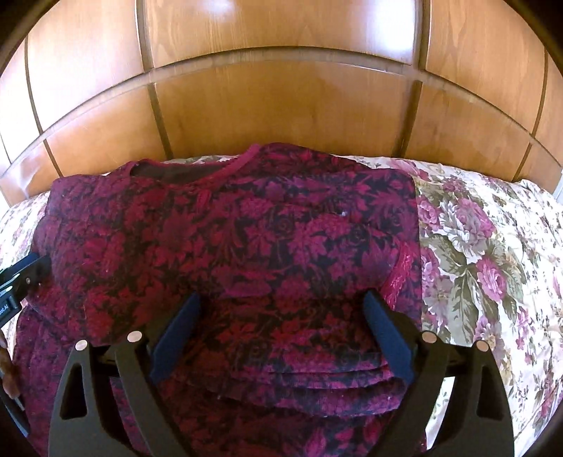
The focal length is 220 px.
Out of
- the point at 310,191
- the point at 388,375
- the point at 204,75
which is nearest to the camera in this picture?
the point at 388,375

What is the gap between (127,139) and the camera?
1.024ft

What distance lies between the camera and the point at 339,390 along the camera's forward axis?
0.083 metres

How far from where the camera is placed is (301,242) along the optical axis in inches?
4.75

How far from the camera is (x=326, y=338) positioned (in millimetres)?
94

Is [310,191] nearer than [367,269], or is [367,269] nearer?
[367,269]

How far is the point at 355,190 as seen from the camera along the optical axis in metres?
0.139

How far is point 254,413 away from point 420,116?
16.39 inches

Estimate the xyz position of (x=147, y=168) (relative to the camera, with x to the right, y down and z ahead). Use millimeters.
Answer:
(-164, -84, 222)

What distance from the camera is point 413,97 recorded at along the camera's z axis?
0.791ft

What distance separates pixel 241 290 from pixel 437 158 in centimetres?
41.5

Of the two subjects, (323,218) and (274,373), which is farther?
(323,218)

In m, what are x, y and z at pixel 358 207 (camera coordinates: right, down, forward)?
(0.051, -0.020, 0.136)

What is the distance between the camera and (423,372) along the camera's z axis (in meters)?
0.049

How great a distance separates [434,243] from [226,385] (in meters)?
0.215

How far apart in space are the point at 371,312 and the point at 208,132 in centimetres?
35.0

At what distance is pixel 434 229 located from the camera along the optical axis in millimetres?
191
